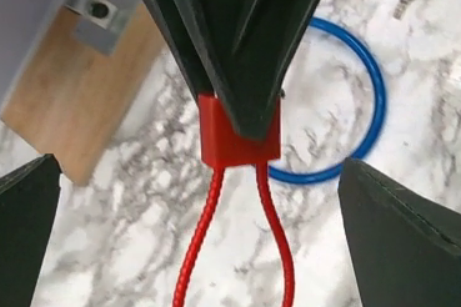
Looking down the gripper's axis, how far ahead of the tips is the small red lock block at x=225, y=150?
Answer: 3.6 centimetres forward.
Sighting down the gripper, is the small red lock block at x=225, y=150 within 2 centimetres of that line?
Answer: no
